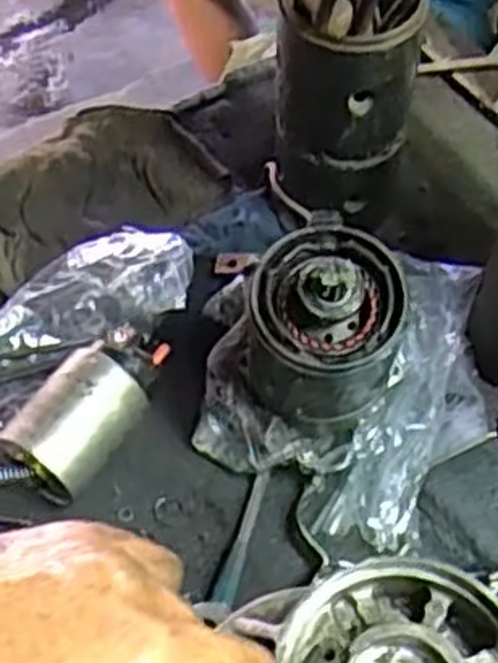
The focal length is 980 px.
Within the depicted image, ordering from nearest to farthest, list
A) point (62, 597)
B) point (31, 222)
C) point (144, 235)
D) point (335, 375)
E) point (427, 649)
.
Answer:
point (62, 597) < point (427, 649) < point (335, 375) < point (144, 235) < point (31, 222)

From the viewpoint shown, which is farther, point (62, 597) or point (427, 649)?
point (427, 649)

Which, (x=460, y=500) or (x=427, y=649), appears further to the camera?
(x=460, y=500)

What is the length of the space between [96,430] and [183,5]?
1105 mm

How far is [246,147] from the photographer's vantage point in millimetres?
686

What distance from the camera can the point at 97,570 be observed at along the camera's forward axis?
0.255 metres

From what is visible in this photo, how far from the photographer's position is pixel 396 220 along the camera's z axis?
0.650m

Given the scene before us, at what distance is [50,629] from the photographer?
239 millimetres

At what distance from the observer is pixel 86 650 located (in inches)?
9.30

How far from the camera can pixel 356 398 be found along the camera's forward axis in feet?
1.696

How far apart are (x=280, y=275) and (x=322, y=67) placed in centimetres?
11.8

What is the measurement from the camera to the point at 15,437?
0.518m

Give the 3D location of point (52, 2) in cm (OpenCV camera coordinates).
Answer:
(-49.9, -83.7, 253.7)

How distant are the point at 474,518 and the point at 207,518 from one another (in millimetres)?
149

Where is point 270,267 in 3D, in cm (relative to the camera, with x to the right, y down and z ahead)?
(1.1, -3.1, 48.6)

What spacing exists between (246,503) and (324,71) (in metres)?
0.239

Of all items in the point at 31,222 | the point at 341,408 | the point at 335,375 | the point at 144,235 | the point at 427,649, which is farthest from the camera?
the point at 31,222

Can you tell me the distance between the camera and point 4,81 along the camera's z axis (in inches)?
91.91

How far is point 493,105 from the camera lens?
0.701 meters

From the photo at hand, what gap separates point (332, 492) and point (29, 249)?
252mm

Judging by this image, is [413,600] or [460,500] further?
[460,500]

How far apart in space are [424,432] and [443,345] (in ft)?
0.199

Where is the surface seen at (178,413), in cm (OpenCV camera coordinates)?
(-4.1, 4.9, 58.0)
